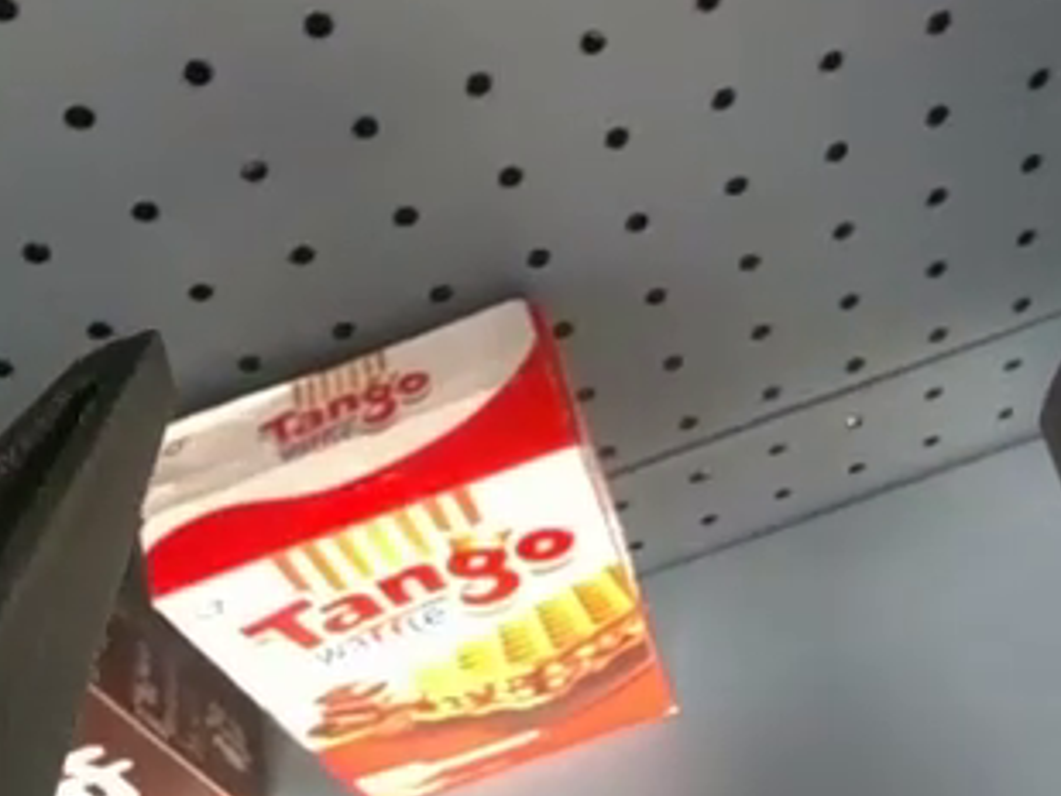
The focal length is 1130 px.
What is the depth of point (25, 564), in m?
0.09
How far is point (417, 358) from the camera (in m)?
0.26
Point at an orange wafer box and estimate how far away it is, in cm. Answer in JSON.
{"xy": [386, 543], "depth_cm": 24.6}
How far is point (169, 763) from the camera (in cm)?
30.8
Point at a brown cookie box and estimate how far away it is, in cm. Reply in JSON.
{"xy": [163, 780], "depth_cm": 31.3}
